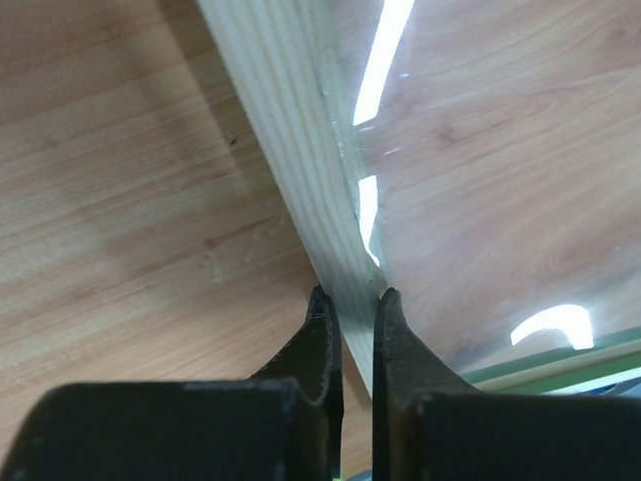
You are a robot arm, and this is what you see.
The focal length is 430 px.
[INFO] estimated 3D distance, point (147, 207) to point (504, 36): 0.103 metres
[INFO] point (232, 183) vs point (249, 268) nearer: Point (232, 183)
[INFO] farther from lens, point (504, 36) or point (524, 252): Point (524, 252)
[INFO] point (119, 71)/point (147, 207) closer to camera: Point (119, 71)
